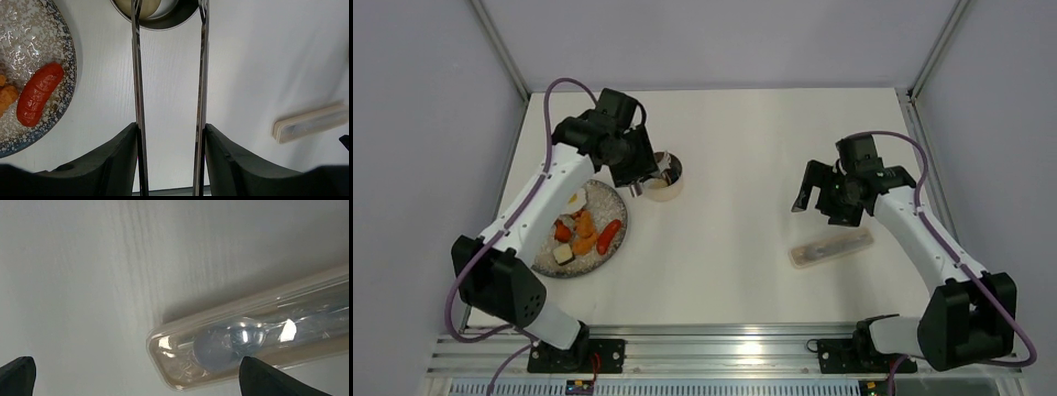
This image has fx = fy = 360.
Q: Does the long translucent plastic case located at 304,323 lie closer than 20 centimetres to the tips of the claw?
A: Yes.
